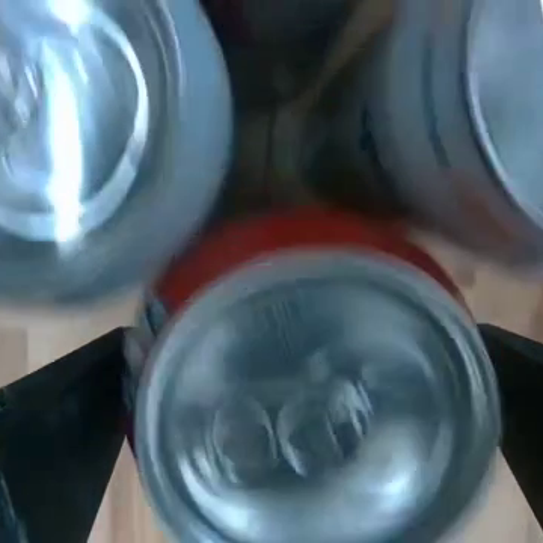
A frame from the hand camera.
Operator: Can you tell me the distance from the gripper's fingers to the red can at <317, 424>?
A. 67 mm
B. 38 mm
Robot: B. 38 mm
